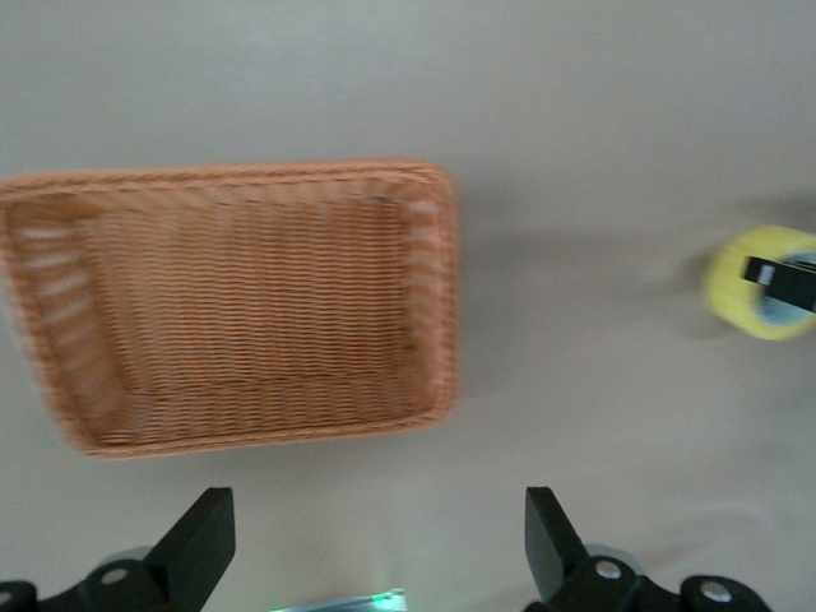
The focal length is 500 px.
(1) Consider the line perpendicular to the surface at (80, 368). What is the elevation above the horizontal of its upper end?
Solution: about 22 degrees
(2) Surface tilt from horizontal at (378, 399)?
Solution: about 70 degrees
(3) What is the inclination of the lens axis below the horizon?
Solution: about 67 degrees
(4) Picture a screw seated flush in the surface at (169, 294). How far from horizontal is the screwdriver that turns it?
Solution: about 89 degrees
